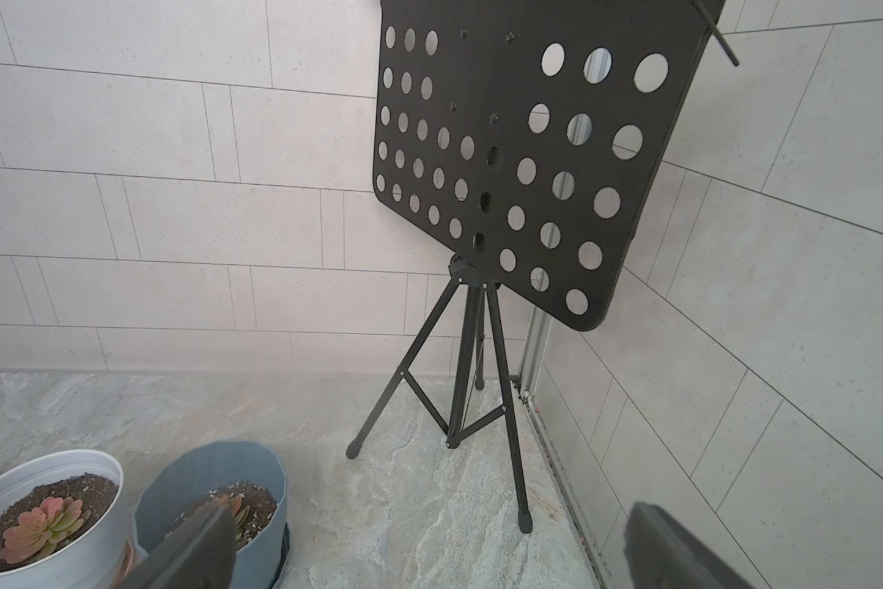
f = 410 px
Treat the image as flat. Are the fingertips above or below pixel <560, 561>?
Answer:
above
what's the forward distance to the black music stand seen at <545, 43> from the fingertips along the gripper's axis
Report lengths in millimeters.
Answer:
338 mm
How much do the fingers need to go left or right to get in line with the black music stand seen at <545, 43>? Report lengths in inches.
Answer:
right by 3.8 in
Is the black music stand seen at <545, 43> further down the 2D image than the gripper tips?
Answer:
no
